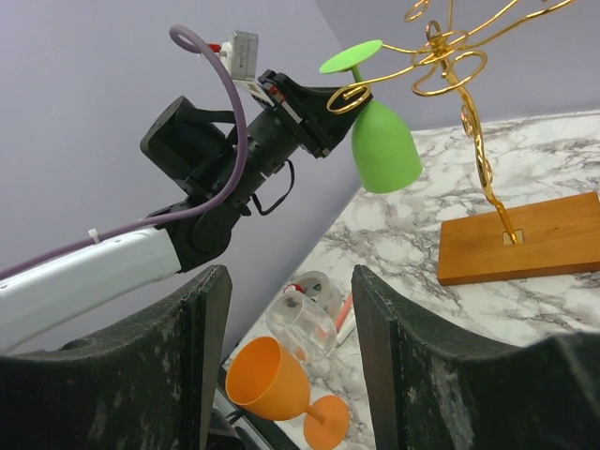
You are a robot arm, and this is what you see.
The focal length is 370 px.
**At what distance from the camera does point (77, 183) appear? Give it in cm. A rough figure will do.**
58 cm.

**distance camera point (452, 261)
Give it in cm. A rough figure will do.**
55 cm.

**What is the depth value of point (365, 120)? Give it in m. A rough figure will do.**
0.44 m.

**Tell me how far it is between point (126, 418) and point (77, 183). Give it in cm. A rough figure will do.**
63 cm.

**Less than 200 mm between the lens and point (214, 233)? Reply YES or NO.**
NO.

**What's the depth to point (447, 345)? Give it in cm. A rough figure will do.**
7 cm.

